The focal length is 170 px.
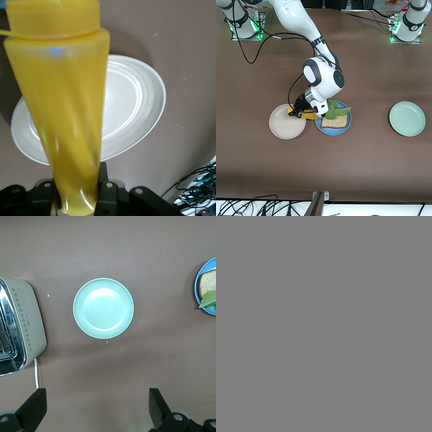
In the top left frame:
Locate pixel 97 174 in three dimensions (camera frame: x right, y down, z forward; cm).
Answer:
(-0.8, 4.8, 12.7)

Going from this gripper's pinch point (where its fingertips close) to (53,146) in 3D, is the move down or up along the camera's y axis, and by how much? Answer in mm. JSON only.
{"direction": "up", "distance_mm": 36}

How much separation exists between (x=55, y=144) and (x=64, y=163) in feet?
0.047

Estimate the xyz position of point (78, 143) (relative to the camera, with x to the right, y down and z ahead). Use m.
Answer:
(-0.019, 0.022, 0.108)

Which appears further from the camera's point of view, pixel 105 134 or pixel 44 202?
pixel 105 134

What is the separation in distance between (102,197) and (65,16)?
0.121m

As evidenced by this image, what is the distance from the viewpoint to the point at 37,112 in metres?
0.116

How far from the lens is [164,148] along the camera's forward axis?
422 millimetres

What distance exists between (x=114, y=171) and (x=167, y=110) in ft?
0.669

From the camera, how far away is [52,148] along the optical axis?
107 mm

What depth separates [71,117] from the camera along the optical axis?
0.112 metres

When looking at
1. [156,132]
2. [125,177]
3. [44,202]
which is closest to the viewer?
[44,202]

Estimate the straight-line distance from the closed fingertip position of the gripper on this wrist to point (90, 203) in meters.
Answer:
0.040

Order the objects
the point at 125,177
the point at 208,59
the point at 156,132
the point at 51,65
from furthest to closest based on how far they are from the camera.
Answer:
the point at 125,177, the point at 156,132, the point at 208,59, the point at 51,65

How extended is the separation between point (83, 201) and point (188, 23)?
0.211m

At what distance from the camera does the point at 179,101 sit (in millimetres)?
306

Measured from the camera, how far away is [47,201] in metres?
0.093

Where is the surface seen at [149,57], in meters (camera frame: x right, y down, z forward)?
(0.050, -0.062, 0.217)

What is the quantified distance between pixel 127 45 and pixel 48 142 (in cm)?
13.8

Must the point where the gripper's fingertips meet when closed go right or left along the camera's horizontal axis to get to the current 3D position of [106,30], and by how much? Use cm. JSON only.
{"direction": "right", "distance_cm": 2.2}

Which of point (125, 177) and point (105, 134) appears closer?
point (105, 134)

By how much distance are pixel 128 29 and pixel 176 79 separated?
0.119 meters

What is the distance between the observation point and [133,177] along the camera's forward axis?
1.602 ft

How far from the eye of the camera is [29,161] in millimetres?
281

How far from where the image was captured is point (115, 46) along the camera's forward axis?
0.188m

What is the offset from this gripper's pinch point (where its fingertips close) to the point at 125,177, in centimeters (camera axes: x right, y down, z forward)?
(6.9, 12.4, 30.6)
